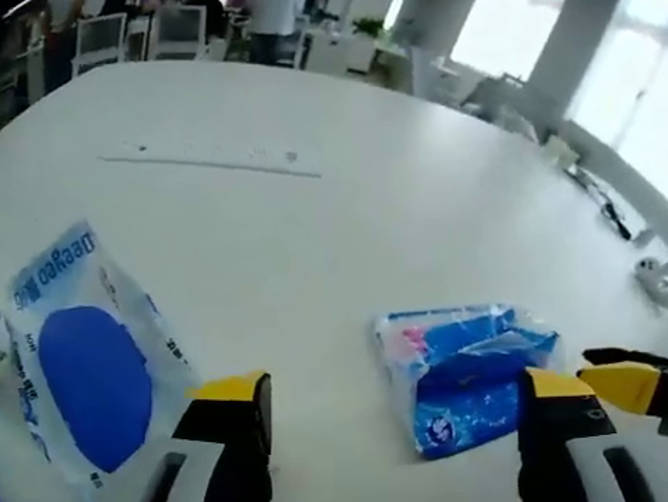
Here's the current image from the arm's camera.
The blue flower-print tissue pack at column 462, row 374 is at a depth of 165 mm.
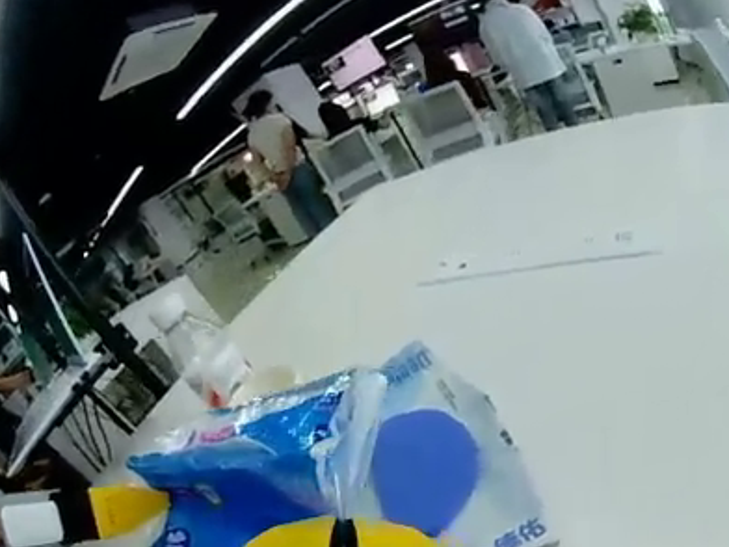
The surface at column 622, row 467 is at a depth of 171 mm.
